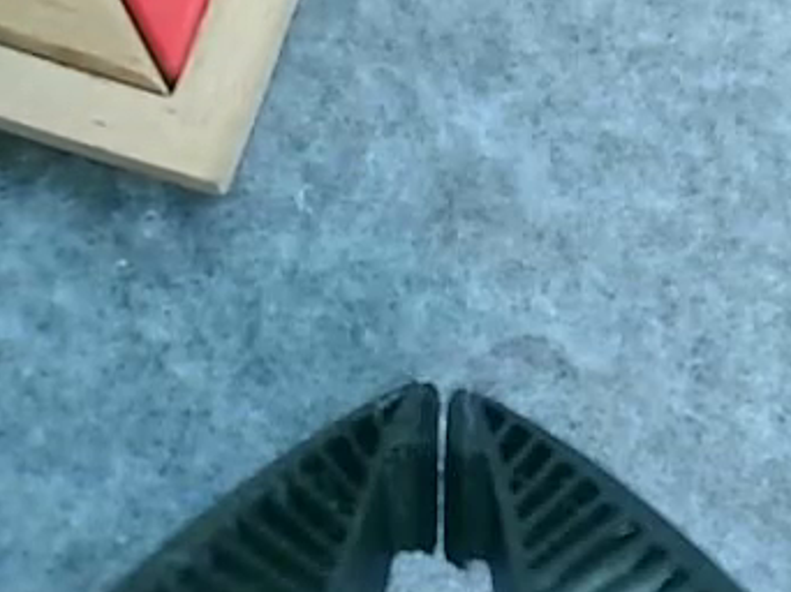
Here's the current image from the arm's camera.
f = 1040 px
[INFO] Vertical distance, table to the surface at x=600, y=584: 48 mm
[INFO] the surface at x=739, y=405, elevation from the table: 0 mm
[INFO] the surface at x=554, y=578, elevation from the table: 47 mm
